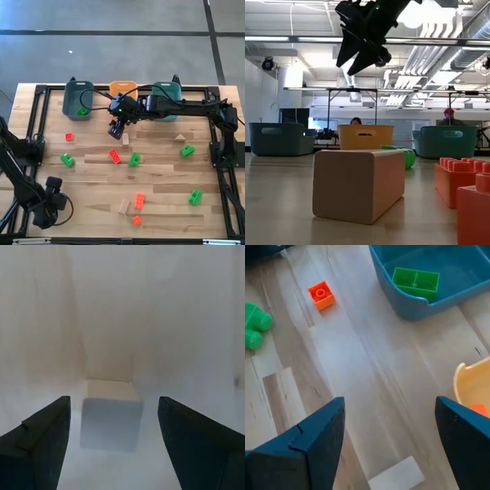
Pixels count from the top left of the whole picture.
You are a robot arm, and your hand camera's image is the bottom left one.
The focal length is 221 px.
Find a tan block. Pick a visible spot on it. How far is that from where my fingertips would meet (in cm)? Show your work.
Where the fingertips would meet: pixel (118, 408), depth ≈ 11.0 cm
Tan block: pixel (110, 422), depth ≈ 11.4 cm
Ahead = object depth - fingertip depth = 11.4 - 11.0 = 0.4 cm
Right of the fingertips ≈ -0.4 cm
Down from the fingertips ≈ 0.9 cm
Straight-line distance = √(ahead² + right² + down²) = √(0.4² + (-0.4)² + 0.9²) = 1.1 cm
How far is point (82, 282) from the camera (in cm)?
11.8
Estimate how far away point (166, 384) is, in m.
0.135
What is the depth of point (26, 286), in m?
0.118
